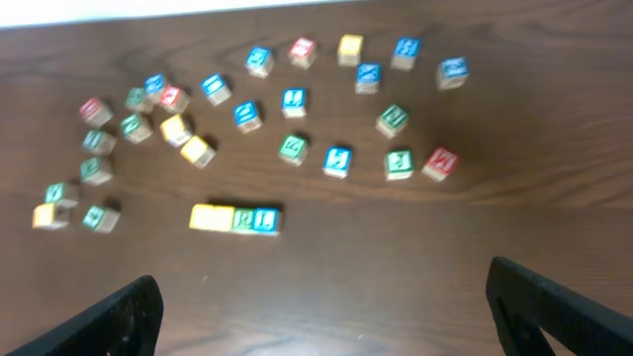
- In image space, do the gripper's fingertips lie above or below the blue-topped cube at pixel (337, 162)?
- In the picture, the gripper's fingertips are below the blue-topped cube at pixel (337, 162).
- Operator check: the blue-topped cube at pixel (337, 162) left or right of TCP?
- Right, that's it.
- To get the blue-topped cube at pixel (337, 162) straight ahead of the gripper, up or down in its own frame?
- It's down.
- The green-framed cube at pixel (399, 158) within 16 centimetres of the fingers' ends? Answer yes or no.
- No.
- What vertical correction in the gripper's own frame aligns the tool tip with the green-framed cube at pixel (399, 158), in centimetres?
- You'd move 8.2 centimetres down.
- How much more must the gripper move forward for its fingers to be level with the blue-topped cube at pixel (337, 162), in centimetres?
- The blue-topped cube at pixel (337, 162): 33.0 centimetres.
